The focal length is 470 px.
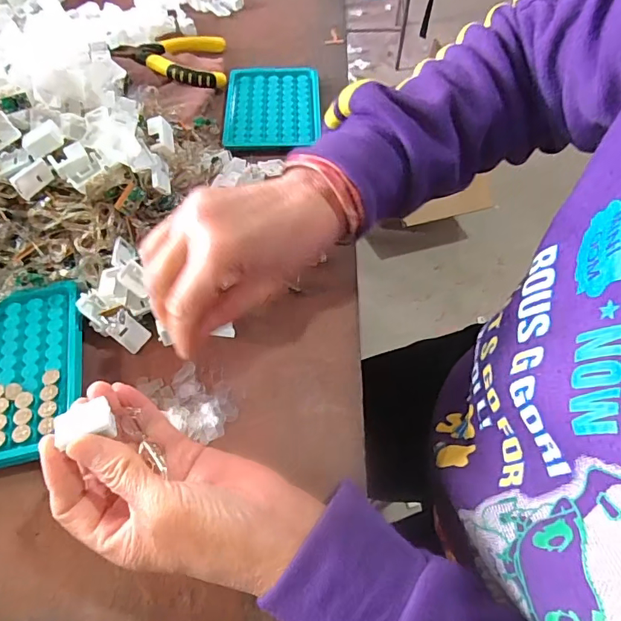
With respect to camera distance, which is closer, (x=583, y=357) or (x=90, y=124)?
(x=583, y=357)

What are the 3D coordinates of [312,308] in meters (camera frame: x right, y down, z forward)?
(-0.001, 0.000, 0.355)

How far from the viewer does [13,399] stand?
0.288 metres

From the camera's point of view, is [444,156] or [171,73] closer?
[444,156]

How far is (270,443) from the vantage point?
0.292 metres

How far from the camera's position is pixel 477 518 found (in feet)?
0.877

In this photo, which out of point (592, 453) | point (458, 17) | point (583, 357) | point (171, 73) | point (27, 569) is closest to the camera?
point (592, 453)

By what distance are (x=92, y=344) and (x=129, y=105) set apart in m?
0.193

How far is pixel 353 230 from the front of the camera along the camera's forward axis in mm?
282

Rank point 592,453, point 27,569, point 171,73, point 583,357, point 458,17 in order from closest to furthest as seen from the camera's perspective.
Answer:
1. point 592,453
2. point 583,357
3. point 27,569
4. point 171,73
5. point 458,17

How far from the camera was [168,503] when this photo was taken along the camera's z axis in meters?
0.202

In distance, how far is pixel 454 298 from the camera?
4.270 feet

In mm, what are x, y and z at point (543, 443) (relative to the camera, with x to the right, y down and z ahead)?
(114, 68, 239)

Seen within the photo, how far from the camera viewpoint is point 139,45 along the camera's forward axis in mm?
516

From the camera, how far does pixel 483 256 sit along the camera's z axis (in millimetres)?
1298

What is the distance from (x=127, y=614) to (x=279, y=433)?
0.428 ft

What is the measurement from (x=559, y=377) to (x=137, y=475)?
20.4 cm

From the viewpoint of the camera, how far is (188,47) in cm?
54.2

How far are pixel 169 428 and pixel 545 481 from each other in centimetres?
20.3

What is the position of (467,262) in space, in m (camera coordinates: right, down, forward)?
(0.413, -0.121, 1.297)

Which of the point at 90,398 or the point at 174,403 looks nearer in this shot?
the point at 90,398

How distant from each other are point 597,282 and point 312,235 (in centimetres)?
14.0

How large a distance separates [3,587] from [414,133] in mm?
357
